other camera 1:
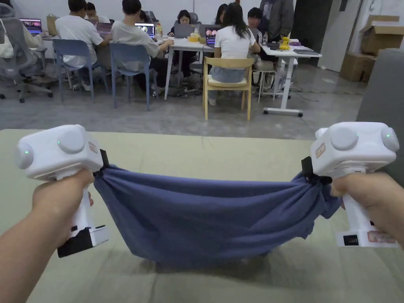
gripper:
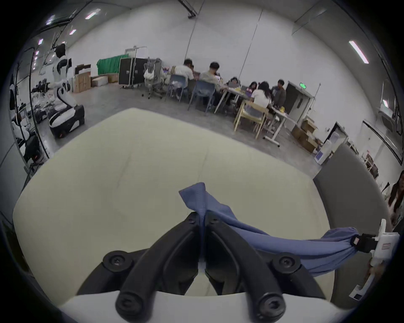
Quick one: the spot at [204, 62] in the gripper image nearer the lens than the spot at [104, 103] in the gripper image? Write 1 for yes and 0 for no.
0
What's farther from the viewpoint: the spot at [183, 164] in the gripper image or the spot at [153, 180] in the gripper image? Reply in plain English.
The spot at [183, 164] in the gripper image is further.
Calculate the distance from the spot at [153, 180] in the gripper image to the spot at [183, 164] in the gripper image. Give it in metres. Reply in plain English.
0.18 meters or so.
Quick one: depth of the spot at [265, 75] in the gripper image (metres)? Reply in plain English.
Close to 3.71 meters.
